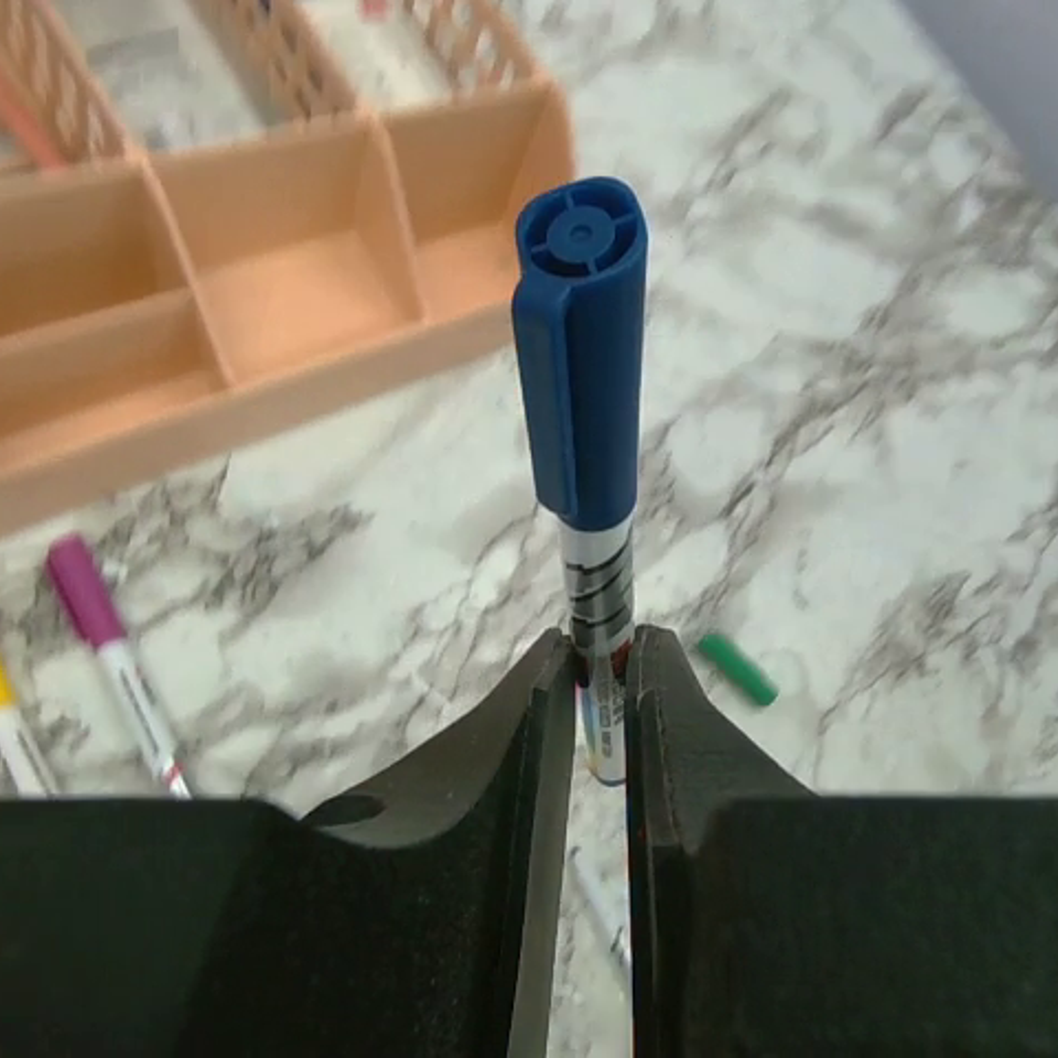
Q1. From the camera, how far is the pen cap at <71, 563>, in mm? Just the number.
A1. 292

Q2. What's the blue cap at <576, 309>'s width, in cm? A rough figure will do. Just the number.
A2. 1

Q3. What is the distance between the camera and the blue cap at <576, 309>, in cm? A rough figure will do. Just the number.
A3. 8

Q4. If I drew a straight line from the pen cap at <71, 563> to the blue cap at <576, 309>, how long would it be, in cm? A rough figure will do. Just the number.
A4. 29

